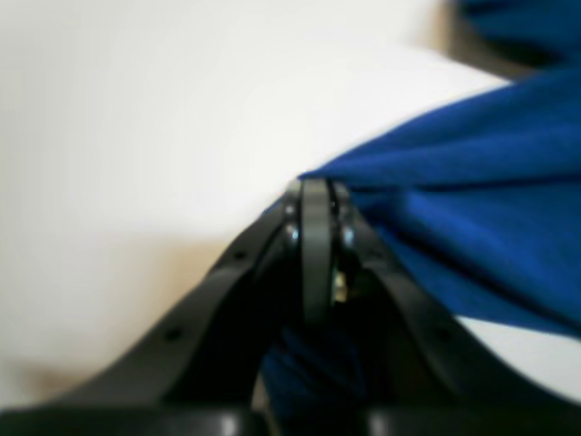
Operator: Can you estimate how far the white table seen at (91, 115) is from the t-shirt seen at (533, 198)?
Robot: approximately 6.8 in
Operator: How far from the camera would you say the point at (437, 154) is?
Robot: approximately 4.3 in
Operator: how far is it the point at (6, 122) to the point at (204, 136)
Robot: approximately 4.5 in
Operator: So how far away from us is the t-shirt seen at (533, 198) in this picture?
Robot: approximately 4.1 in
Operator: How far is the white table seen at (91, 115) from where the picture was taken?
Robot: approximately 6.0 in
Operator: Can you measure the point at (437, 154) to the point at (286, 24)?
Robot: approximately 2.7 in
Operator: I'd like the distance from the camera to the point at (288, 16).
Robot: approximately 4.7 in
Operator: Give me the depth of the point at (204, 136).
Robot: approximately 5.2 in
